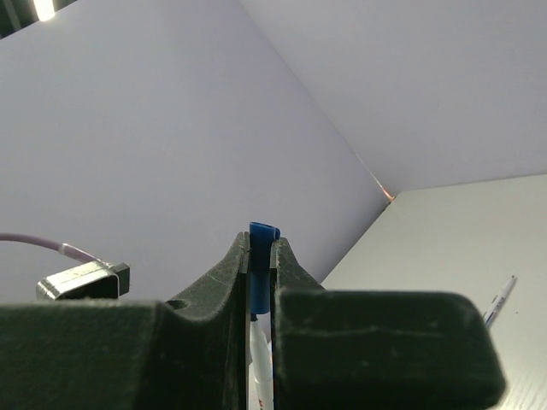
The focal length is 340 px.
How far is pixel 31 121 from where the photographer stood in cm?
67.0

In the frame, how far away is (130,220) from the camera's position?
735 millimetres

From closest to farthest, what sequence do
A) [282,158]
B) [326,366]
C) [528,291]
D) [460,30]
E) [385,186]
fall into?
[326,366]
[528,291]
[460,30]
[282,158]
[385,186]

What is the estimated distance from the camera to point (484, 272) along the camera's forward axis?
1.764 feet

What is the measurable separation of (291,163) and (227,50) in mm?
329

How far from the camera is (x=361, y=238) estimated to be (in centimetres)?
90.4

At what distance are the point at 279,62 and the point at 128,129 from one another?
0.43 meters

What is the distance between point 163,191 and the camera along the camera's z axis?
76.7 cm

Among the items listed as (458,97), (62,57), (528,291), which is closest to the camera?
(528,291)

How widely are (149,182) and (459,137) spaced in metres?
0.69

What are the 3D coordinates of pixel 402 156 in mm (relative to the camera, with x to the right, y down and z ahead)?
(319, -120, 877)

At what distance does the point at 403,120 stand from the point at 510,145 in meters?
0.23

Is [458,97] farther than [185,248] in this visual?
No

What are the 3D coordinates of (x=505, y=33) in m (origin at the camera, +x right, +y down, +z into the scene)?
(0.355, -0.266, 0.524)

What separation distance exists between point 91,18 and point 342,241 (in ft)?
2.67

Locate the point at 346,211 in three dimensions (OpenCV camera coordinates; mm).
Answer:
(192, 25, 970)

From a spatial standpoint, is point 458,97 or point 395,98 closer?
point 458,97

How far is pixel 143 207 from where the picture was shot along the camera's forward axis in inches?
29.41

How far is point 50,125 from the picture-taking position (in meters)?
0.68

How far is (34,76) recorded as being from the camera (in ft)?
2.22

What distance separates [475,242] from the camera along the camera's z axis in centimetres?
60.7

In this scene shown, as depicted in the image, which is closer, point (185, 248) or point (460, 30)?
point (460, 30)

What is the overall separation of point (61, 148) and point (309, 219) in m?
0.60
